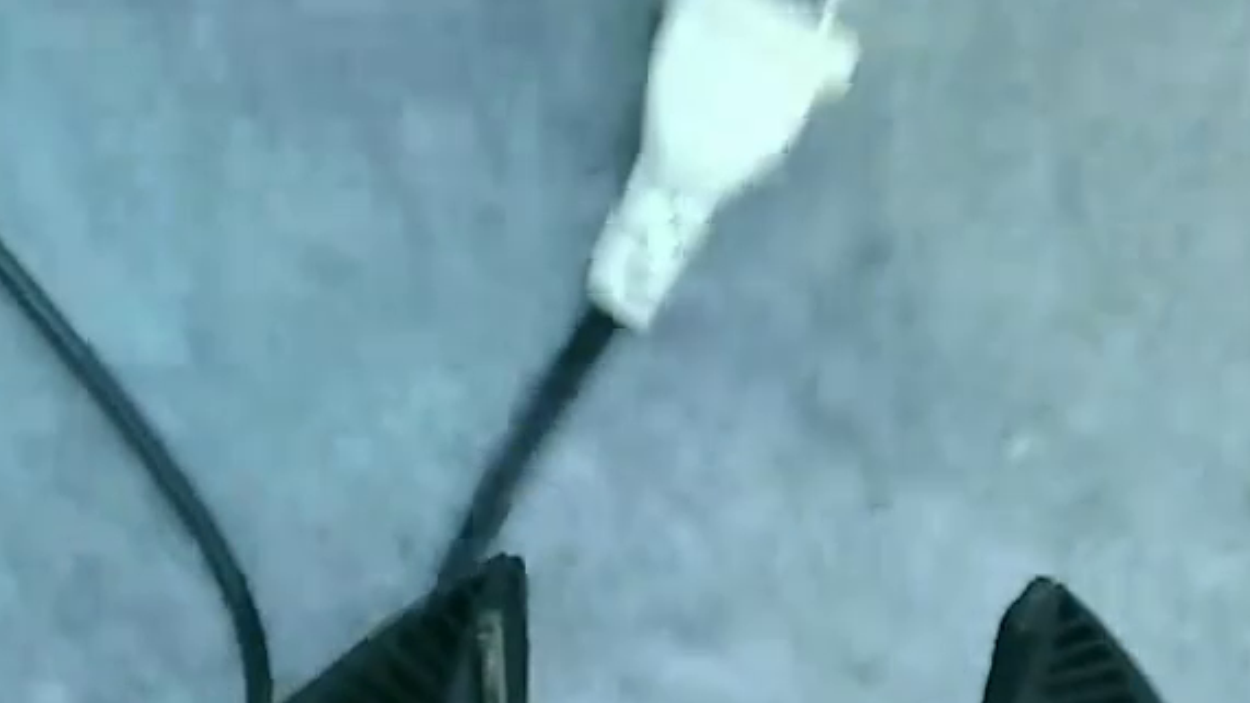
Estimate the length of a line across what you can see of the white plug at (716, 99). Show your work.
Actual span ≈ 1.9 cm
Opposite edges: (649, 81), (805, 123)
Span in the image = √((805 - 649)² + (123 - 81)²) = 162 px
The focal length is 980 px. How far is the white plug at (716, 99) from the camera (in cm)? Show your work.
Depth = focal length × actual span / span in the image = 980 × 1.9 / 162 = 11.5 cm
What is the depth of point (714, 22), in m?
0.11
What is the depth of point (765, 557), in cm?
13.6
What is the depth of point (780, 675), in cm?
13.9
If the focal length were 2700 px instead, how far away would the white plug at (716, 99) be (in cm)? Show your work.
Depth = focal length × actual span / span in the image = 2700 × 1.9 / 162 = 31.7 cm
